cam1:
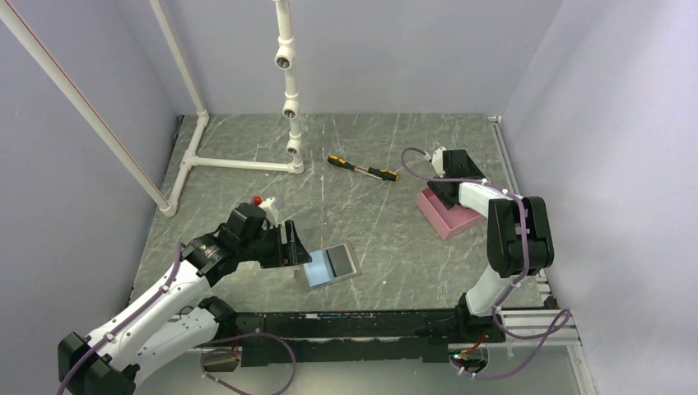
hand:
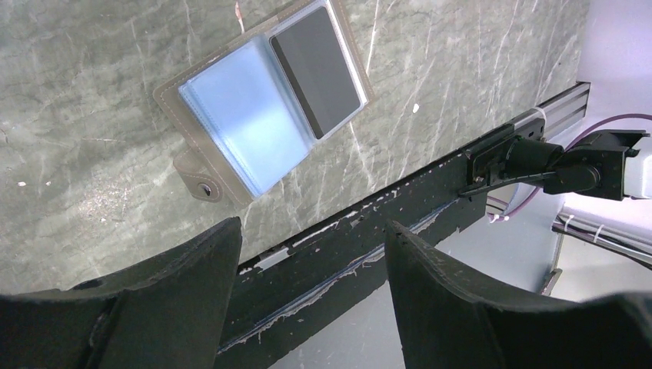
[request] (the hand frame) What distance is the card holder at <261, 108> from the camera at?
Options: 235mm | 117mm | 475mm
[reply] 235mm
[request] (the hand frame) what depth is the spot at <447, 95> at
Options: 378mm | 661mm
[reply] 378mm
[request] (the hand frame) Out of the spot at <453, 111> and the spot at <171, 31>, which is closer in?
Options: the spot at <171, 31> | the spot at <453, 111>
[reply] the spot at <171, 31>
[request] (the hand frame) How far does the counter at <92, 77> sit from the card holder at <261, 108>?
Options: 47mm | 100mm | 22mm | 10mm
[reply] 100mm
